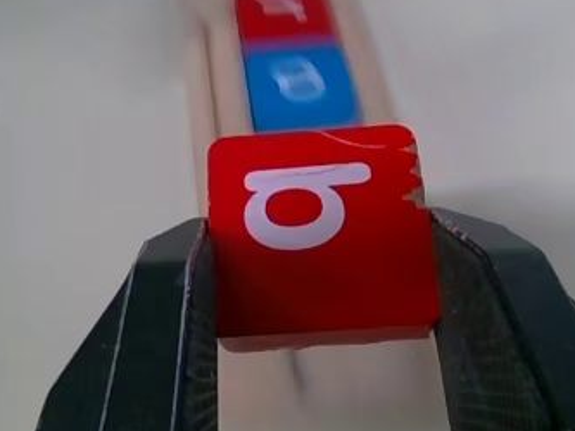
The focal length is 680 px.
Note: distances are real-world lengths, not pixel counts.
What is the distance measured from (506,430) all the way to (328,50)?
16.7 centimetres

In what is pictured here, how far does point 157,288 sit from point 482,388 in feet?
0.120

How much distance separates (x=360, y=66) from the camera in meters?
0.214

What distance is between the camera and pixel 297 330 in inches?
3.75

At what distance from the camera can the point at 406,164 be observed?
0.336ft

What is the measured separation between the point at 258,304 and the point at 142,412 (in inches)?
1.45

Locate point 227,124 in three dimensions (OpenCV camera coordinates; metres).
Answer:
(-0.018, -0.028, 0.206)

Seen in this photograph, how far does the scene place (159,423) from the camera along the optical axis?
60 mm

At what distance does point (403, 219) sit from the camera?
98 millimetres

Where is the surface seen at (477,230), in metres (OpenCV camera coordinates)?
(0.024, 0.002, 0.088)

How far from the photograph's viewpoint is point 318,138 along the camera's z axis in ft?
0.348

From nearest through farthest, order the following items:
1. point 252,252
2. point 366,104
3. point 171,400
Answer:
point 171,400 < point 252,252 < point 366,104

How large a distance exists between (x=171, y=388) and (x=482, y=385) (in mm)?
34

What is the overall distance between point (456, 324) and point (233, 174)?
0.132ft

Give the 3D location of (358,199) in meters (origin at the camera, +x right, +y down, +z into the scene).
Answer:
(0.010, -0.002, 0.100)

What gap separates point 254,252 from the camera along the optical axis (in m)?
0.099

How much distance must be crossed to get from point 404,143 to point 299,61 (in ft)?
0.387

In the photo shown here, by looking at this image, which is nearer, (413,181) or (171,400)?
(171,400)

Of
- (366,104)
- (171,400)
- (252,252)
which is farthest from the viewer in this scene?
(366,104)

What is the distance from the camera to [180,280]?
0.244 ft

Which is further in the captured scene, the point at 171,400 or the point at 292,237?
the point at 292,237

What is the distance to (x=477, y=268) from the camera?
0.252ft

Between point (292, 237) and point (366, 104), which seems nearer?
point (292, 237)
